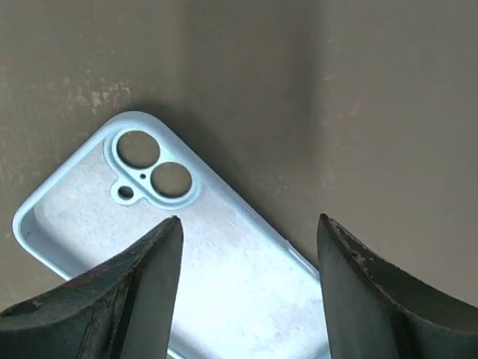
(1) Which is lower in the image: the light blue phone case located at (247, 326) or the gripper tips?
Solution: In the image, the light blue phone case located at (247, 326) appears lower than the gripper tips.
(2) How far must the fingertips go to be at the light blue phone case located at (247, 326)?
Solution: 8.0 cm away.
